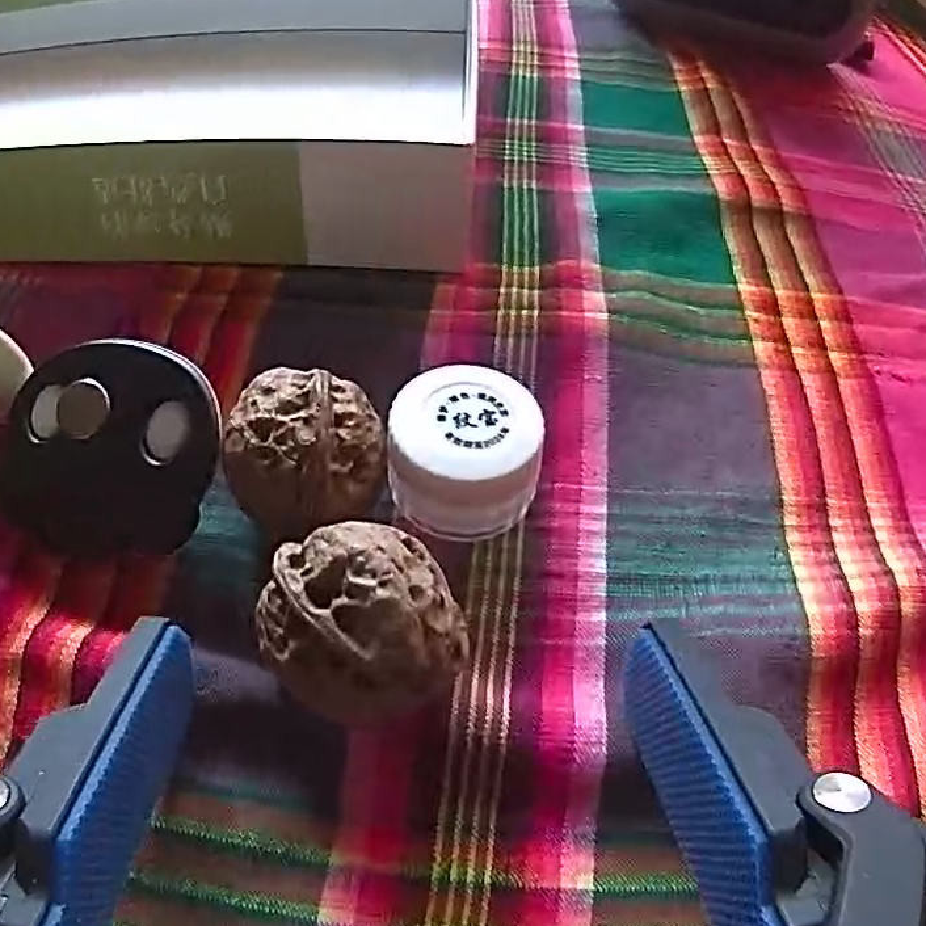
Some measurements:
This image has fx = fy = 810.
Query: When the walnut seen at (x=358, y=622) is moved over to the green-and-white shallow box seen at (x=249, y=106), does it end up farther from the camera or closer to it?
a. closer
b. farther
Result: b
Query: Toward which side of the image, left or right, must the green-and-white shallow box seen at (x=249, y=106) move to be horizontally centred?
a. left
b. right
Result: b
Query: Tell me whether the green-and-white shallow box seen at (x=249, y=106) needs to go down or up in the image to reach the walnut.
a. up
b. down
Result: b
